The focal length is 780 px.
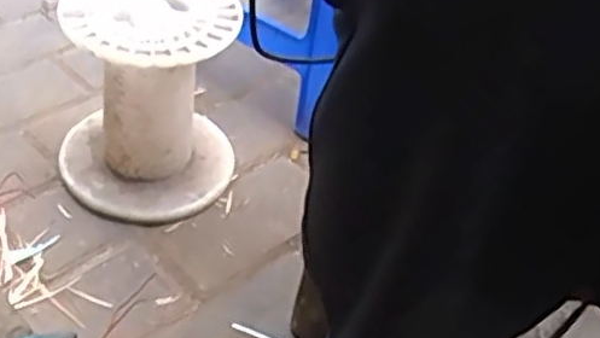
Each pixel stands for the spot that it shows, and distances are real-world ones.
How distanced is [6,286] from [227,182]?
0.300 meters

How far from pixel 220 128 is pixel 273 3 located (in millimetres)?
432

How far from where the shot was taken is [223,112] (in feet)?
3.664

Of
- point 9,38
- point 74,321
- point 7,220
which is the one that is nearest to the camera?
point 74,321

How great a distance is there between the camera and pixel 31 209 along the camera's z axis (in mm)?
904

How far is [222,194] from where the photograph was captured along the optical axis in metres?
0.973

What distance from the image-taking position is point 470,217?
25.4 centimetres

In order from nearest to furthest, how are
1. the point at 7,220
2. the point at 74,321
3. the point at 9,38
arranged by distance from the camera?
the point at 74,321
the point at 7,220
the point at 9,38

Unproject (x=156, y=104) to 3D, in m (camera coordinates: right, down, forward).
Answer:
(-0.164, -0.073, 0.868)

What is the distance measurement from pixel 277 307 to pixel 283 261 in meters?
0.066

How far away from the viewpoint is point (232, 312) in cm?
84.1

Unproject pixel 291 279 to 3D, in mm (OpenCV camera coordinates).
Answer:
(-12, 121, 877)

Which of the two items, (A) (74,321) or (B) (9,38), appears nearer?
(A) (74,321)

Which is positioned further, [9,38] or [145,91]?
[9,38]

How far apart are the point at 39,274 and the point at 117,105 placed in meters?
0.210

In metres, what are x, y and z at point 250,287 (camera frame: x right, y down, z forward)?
(-0.057, 0.130, 0.867)

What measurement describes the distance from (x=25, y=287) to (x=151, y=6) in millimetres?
341

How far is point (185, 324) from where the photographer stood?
0.825 m

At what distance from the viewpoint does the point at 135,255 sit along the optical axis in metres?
0.881

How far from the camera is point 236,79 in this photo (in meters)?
1.158

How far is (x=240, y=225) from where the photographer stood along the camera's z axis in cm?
94.2

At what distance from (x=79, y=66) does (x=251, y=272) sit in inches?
18.99
